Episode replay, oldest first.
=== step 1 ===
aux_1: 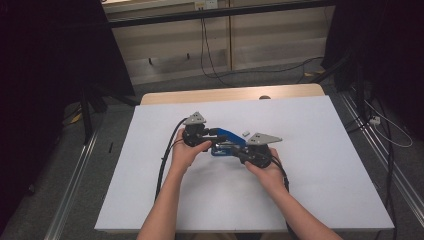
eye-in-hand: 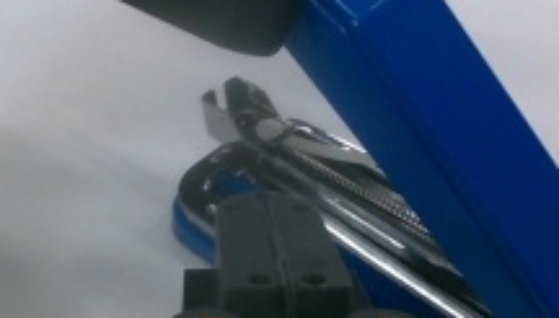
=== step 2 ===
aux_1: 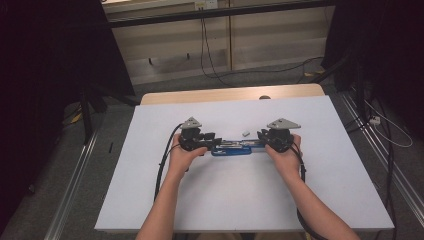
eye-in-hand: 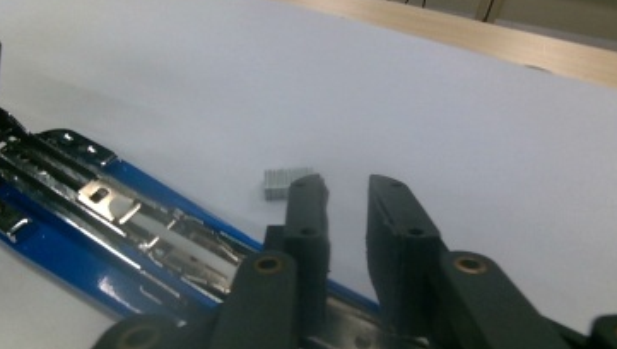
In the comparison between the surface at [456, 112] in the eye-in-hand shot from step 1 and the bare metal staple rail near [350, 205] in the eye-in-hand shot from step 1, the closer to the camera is the surface at [456, 112] in the eye-in-hand shot from step 1.
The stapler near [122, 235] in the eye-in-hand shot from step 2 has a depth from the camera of 129 mm.
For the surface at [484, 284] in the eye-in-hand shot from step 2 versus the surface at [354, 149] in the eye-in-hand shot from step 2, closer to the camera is the surface at [484, 284] in the eye-in-hand shot from step 2.
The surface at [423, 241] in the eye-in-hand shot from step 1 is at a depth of 133 mm.
